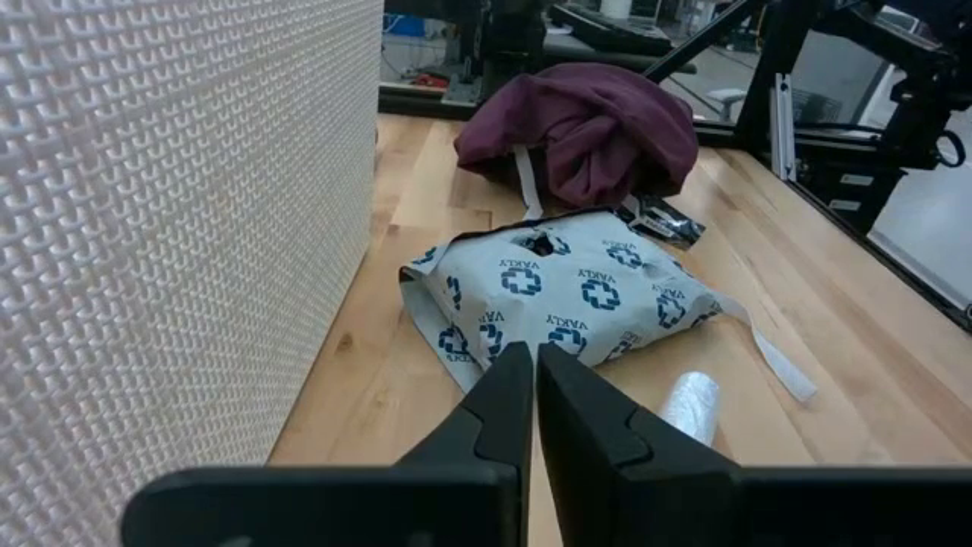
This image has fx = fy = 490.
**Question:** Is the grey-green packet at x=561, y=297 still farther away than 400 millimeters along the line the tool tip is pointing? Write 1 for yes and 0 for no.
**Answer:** 0

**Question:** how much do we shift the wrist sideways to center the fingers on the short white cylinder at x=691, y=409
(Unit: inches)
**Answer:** right 3.8 inches

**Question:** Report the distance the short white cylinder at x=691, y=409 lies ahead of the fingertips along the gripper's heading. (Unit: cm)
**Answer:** 12.7 centimeters

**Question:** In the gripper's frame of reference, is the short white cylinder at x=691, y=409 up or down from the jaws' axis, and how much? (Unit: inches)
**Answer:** down 3.9 inches

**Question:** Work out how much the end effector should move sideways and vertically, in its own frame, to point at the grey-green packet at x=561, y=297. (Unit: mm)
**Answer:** right 32 millimeters, down 56 millimeters

